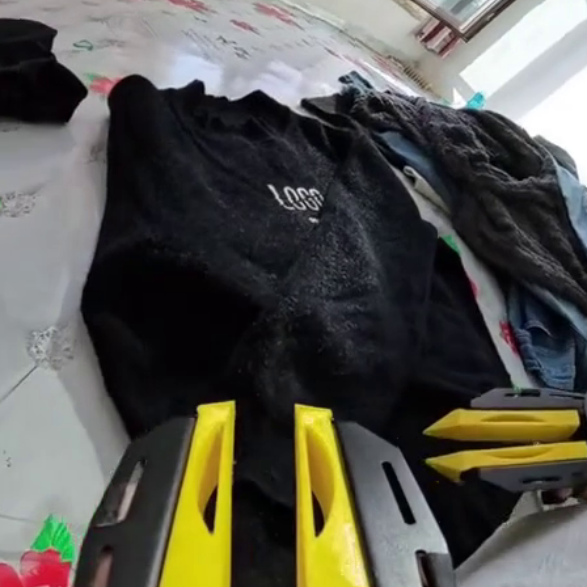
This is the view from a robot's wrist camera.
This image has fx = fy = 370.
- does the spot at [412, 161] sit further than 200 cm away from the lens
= No
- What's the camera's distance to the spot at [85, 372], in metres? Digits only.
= 0.225
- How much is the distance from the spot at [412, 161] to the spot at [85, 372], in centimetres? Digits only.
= 80.3
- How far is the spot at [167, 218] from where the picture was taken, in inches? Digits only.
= 11.5
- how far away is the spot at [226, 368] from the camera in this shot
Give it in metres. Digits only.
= 0.267
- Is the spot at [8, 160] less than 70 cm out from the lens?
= Yes
